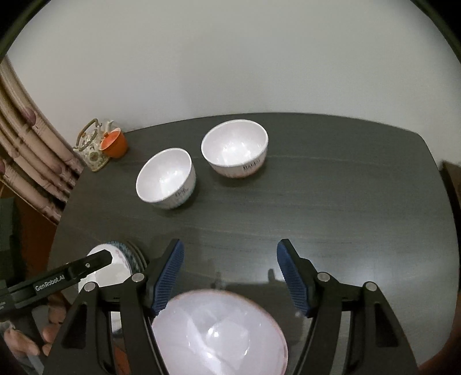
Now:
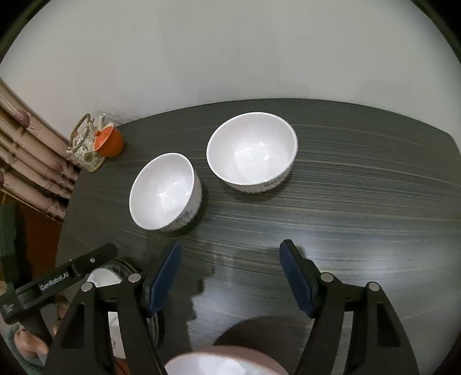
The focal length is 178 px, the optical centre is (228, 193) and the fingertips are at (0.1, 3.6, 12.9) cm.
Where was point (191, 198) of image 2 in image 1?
[188, 178]
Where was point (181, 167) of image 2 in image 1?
[181, 158]
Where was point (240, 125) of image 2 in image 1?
[228, 129]
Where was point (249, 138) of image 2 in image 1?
[234, 139]
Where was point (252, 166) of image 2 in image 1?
[235, 160]
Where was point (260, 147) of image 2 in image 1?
[241, 147]
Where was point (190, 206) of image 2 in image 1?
[187, 184]
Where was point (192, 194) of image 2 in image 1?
[189, 176]
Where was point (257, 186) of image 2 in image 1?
[237, 169]
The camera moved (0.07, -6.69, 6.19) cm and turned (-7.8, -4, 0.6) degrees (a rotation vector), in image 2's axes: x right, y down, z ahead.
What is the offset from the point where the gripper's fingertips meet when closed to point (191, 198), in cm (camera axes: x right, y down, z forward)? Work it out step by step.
In image 1: (188, 178)
Lens distortion: small
With the camera's turn undone = (188, 178) rotated by (7.8, 4, -0.6) degrees = (200, 154)
Disparity in y = 154 - 198 = -44 px
Pixels from centre = 154 - 193 = -39 px
Depth = (focal length · move down - pixels from centre · move ahead) / disparity = (178 · (-6.69) - (-39) · 6.19) / (-44) = (-1190.82 - (-241.41)) / (-44) = -949.41 / (-44) = 21.6 cm
Right of the camera = (x - centre x) · depth / focal length = (191 - 228) · 21.6 / 178 = -4.5 cm
Down from the camera = (y - centre y) · depth / focal length = (198 - 193) · 21.6 / 178 = 0.6 cm
Offset = (right, down, depth) - fingertips = (-4.5, 0.6, 21.6) - (0.1, 3.6, 12.9) = (-4.6, -3.0, 8.7) cm
Would the fingertips close on that exact spot? no
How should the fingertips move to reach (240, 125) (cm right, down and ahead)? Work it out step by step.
In image 1: (228, 129)
Lens distortion: small
With the camera's turn undone = (228, 129) rotated by (7.8, 4, -0.6) degrees = (240, 100)
Disparity in y = 100 - 125 = -25 px
Pixels from centre = 100 - 193 = -93 px
Depth = (focal length · move down - pixels from centre · move ahead) / disparity = (178 · (-6.69) - (-93) · 6.19) / (-25) = (-1190.82 - (-575.67)) / (-25) = -615.15 / (-25) = 24.6 cm
Right of the camera ≈ 1.7 cm
Down from the camera ≈ -9.8 cm
Offset = (right, down, depth) - fingertips = (1.7, -9.8, 24.6) - (0.1, 3.6, 12.9) = (1.6, -13.4, 11.7) cm
Would the fingertips close on that exact spot? no
